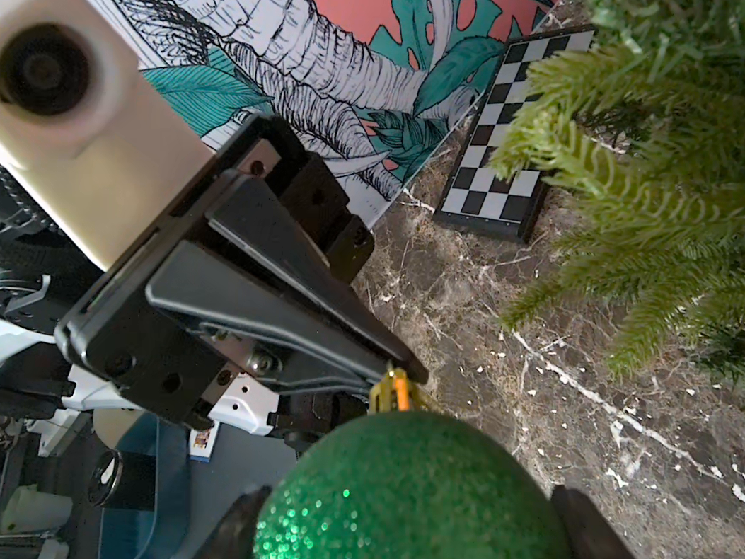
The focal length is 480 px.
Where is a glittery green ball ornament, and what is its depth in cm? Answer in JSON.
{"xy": [411, 552], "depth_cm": 6.4}
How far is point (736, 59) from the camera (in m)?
0.145
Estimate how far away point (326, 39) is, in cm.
65.4
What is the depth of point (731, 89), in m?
0.149
